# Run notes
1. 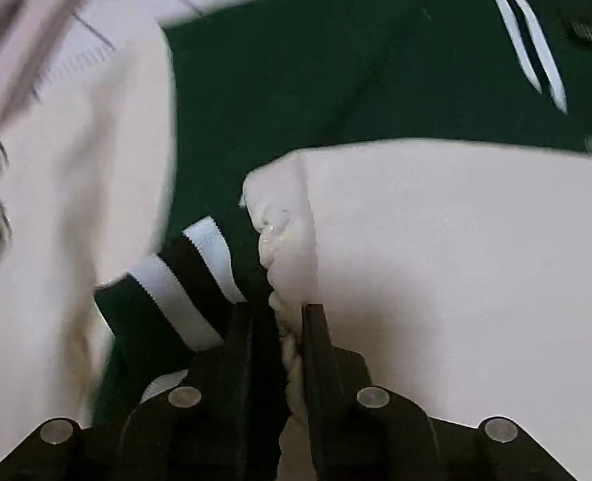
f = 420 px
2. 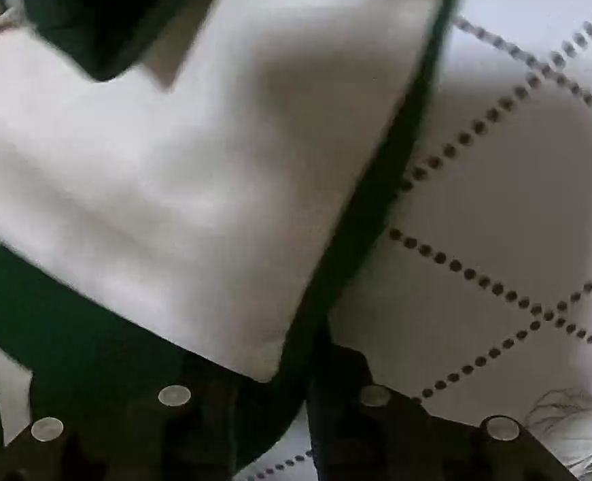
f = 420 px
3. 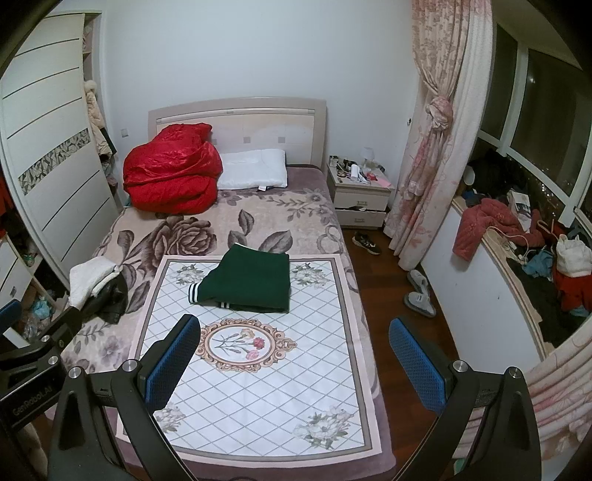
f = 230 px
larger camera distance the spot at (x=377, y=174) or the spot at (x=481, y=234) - The spot at (x=377, y=174)
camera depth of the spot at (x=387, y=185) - 140.8 cm
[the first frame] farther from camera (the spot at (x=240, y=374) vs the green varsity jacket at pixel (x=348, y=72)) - The green varsity jacket at pixel (x=348, y=72)
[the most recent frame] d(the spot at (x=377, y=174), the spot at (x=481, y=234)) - 83.7 cm
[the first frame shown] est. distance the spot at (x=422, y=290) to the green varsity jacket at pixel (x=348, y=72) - 8.3 cm
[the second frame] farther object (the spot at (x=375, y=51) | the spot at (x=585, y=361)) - The spot at (x=585, y=361)
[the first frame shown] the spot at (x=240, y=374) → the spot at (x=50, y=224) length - 11.0 cm
